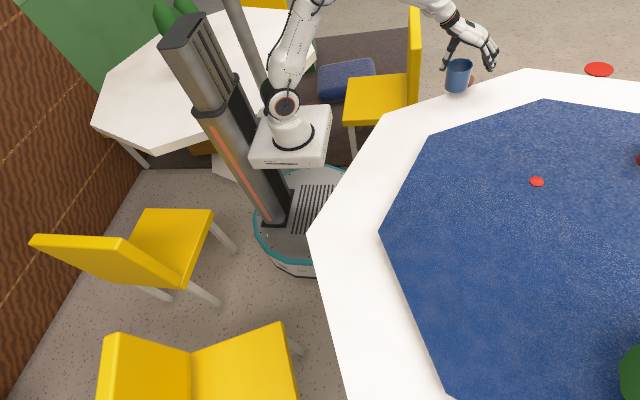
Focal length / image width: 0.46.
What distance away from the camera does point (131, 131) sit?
4.971ft

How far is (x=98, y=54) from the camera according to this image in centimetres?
309.9

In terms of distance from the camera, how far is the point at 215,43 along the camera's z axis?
3.195 ft

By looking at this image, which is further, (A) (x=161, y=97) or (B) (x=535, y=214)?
(A) (x=161, y=97)

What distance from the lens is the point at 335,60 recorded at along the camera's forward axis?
2806 mm

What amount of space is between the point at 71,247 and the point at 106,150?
1.393 metres

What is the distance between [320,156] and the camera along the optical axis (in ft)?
3.677

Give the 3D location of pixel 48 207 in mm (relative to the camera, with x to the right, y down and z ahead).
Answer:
(-1612, 45, 1822)

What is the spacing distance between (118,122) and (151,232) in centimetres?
60.0

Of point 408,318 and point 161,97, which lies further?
point 161,97

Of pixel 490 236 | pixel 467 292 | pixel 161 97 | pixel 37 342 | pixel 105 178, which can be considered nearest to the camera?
pixel 467 292

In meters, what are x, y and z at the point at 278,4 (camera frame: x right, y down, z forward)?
(-0.345, -1.623, 2.548)

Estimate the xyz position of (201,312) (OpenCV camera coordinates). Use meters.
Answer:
(-0.656, 0.622, 1.698)

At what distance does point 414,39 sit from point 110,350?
1585 millimetres

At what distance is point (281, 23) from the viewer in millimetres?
1859

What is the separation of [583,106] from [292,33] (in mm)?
981

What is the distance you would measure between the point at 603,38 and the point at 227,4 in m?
2.850

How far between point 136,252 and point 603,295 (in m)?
1.369

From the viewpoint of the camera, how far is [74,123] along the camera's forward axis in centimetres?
196.3

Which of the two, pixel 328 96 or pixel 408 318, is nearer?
pixel 408 318

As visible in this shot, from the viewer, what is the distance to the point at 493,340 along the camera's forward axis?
69.7 cm

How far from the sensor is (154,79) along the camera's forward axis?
5.809ft

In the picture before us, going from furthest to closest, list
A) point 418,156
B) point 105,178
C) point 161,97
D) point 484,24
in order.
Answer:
point 484,24 → point 105,178 → point 161,97 → point 418,156
